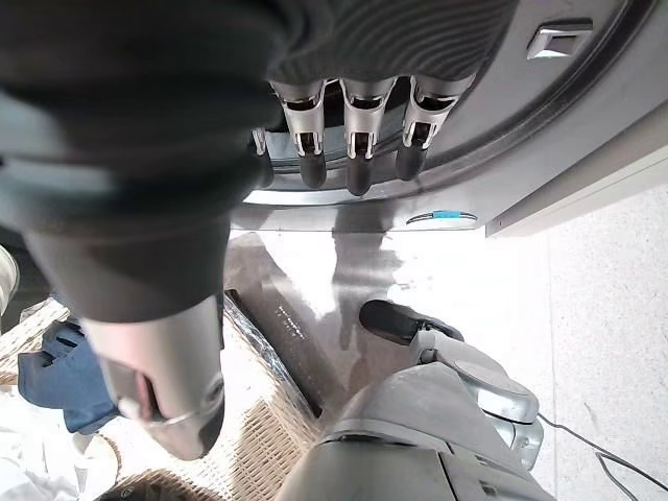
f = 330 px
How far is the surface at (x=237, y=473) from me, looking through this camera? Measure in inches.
~14.5 inches
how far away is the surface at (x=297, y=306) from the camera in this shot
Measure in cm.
~60.7 centimeters
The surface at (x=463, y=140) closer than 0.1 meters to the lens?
nope
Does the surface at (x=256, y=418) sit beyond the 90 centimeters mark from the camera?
nope
